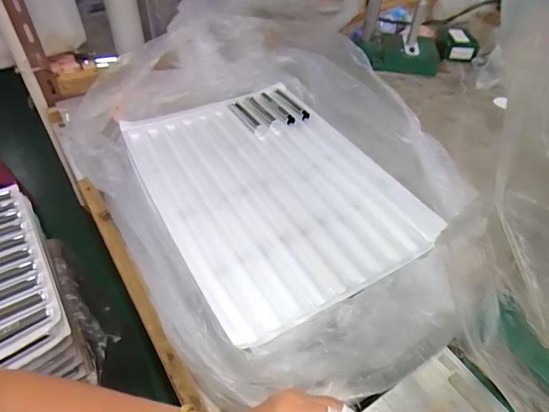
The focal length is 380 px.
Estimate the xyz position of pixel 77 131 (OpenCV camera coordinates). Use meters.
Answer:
(-0.346, -0.131, 0.675)

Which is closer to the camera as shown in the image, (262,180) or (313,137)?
(262,180)

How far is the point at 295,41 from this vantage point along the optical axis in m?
0.772

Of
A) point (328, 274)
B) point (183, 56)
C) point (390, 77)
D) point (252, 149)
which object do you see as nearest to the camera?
point (328, 274)

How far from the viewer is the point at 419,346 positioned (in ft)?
1.292

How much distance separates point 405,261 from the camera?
465mm

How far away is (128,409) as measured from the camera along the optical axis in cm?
30.7

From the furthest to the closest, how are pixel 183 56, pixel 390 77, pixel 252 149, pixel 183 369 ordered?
1. pixel 390 77
2. pixel 183 56
3. pixel 252 149
4. pixel 183 369

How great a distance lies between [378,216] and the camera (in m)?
0.529

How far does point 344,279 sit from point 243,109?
36.9 centimetres

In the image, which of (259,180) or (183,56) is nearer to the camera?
(259,180)

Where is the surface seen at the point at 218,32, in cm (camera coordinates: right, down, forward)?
(-10.8, -33.6, 74.5)

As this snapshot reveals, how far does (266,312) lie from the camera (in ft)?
1.376

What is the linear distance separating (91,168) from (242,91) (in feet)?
0.979

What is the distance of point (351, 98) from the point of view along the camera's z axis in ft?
2.054

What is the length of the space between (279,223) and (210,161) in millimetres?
166

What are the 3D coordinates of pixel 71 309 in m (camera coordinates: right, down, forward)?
(-0.352, 0.180, 0.668)

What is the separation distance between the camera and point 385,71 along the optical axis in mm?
918

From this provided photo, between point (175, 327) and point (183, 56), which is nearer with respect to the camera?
point (175, 327)

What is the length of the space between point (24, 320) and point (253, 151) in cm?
39.0

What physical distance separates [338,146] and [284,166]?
107 mm

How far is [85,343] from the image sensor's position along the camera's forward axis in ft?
2.098

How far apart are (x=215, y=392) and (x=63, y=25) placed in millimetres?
710
